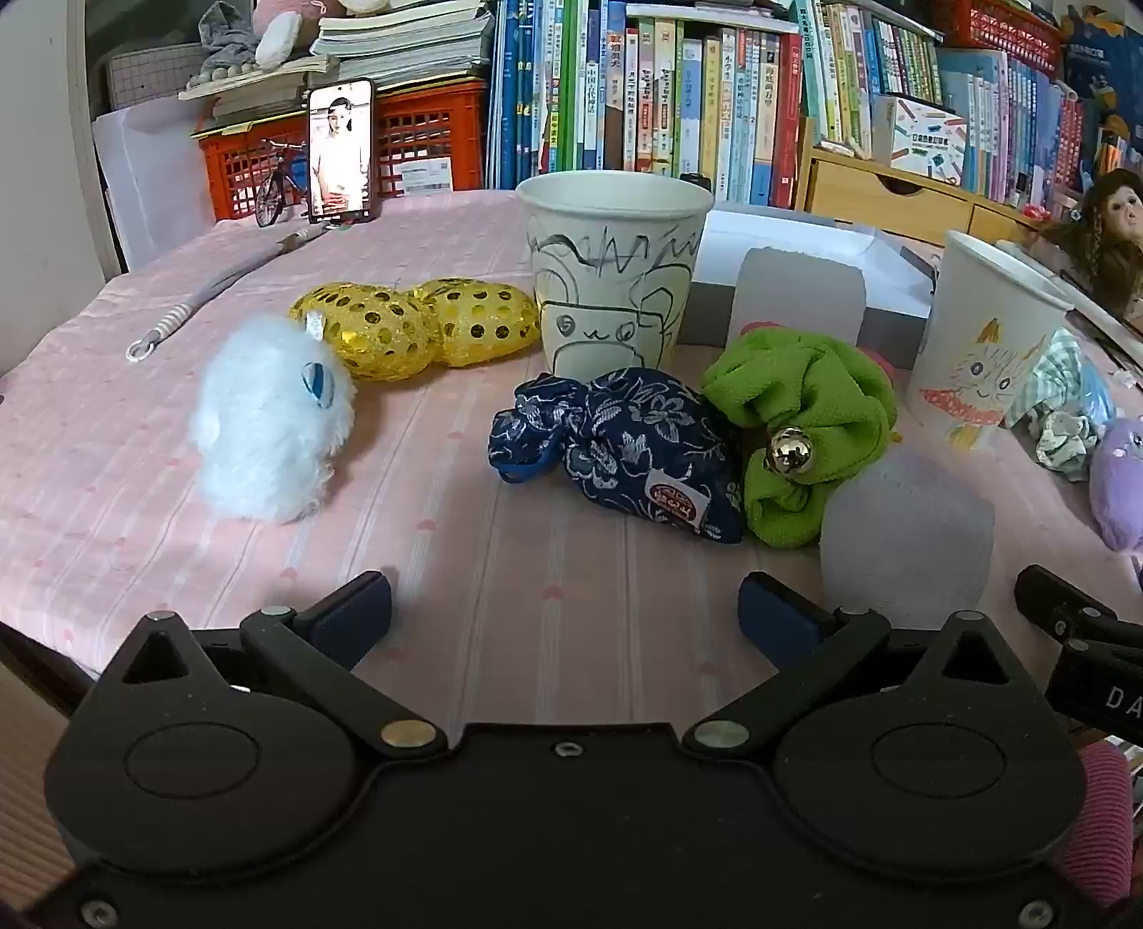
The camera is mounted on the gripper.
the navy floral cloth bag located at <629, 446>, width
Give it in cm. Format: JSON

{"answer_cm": 5.1}

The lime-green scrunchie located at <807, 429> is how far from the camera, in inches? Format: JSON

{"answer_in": 5.6}

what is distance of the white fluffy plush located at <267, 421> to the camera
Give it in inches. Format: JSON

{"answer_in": 6.0}

